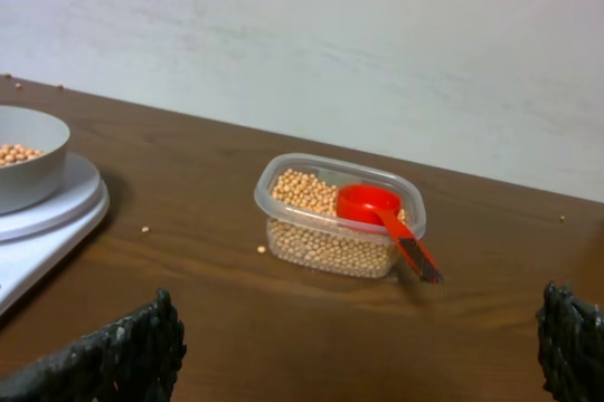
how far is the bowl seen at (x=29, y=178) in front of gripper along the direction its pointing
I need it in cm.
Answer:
17.1 cm more.
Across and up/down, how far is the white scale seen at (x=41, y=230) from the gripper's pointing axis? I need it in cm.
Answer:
Shift 24.3 cm left and 6.7 cm down.
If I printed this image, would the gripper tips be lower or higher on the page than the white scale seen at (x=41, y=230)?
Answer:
In the image, the gripper tips appear lower than the white scale seen at (x=41, y=230).
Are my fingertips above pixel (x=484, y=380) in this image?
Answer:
Yes.
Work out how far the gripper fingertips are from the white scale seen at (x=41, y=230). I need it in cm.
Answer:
30.3 cm from the fingertips.
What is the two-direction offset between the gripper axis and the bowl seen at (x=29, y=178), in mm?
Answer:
Go 237 mm left and 24 mm down.
